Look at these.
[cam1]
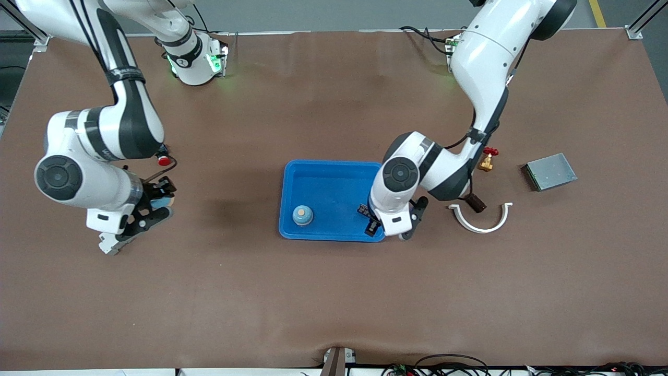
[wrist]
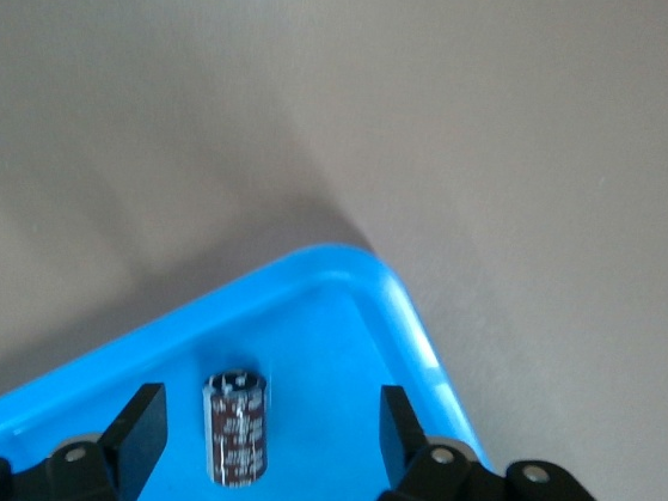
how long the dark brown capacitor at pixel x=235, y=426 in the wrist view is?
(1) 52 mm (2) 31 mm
(1) 52 mm

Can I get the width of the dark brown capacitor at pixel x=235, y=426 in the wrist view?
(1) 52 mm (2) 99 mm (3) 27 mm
(3) 27 mm

